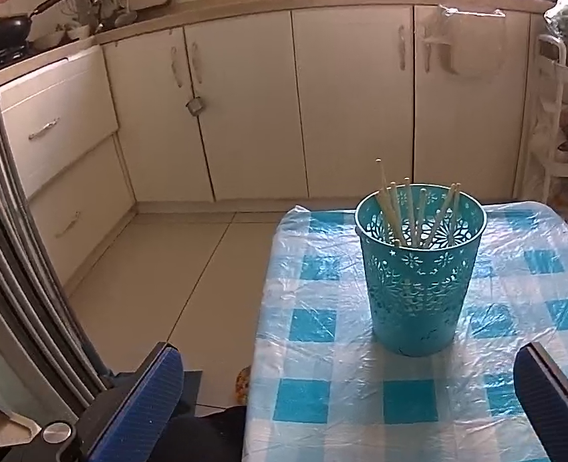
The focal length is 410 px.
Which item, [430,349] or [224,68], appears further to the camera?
[224,68]

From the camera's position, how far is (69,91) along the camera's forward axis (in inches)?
45.54

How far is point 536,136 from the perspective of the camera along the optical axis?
39.39 inches

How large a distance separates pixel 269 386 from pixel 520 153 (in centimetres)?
119.0

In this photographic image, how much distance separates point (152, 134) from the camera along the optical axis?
145.4 centimetres

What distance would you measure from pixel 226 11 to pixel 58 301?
100.2cm

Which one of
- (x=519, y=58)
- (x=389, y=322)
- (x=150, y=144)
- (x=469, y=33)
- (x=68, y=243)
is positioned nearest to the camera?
(x=389, y=322)

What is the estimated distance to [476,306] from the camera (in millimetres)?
477

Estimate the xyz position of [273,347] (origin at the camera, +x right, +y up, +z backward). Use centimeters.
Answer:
(-1.4, -13.7, -47.3)

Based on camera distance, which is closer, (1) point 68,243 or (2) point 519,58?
(2) point 519,58

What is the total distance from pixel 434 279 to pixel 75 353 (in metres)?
0.424

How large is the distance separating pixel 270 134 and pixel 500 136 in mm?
772

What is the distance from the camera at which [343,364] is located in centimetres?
44.0

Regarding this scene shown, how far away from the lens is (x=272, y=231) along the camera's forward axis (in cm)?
147.2

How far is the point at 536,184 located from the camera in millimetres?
1066

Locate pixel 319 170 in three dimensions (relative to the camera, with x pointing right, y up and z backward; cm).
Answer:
(12.0, 20.9, -141.7)

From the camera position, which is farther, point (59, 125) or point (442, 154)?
point (442, 154)

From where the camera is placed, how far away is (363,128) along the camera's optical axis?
1290 millimetres

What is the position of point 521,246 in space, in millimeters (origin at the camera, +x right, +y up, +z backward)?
(363, -24, -557)

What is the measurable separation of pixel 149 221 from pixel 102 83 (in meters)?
0.595

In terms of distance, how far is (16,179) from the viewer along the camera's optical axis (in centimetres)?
49.1

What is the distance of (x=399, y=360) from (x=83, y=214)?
124.8cm

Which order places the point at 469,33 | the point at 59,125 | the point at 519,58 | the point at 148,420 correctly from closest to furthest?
the point at 148,420
the point at 469,33
the point at 519,58
the point at 59,125
